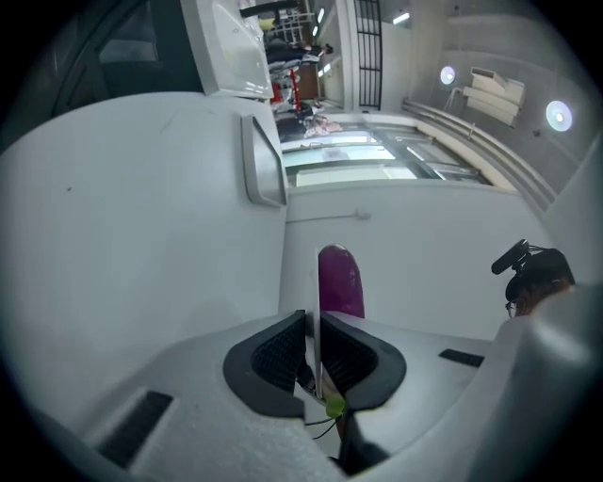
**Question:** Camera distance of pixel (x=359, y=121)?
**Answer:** roughly 96.6 in

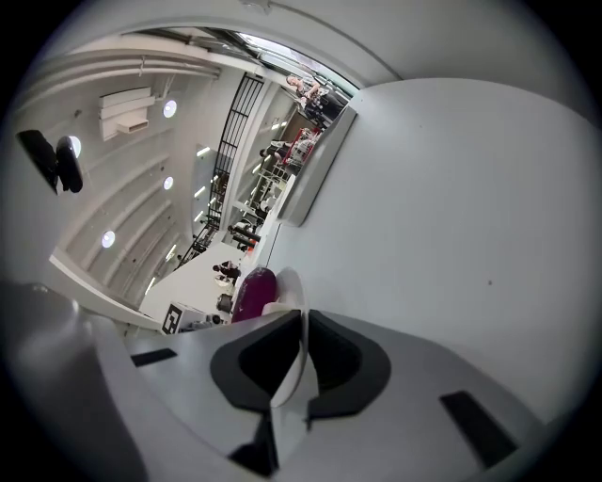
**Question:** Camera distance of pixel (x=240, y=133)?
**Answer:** roughly 118.8 in

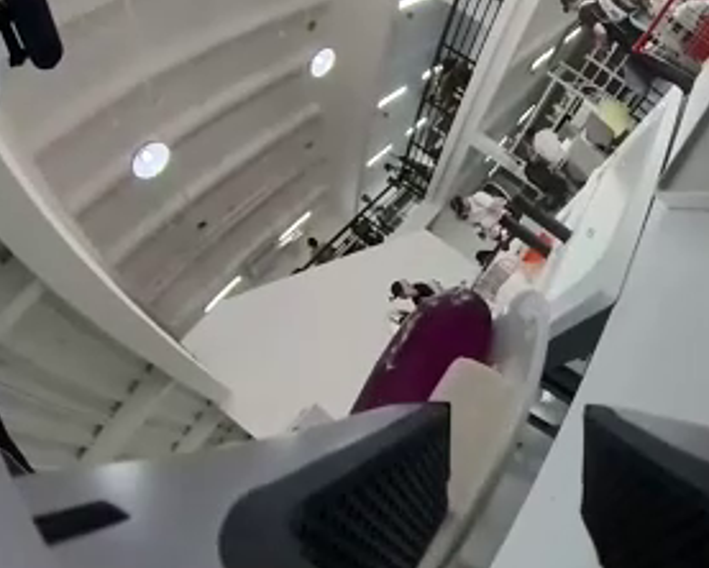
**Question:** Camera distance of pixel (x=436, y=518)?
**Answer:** roughly 4.5 in

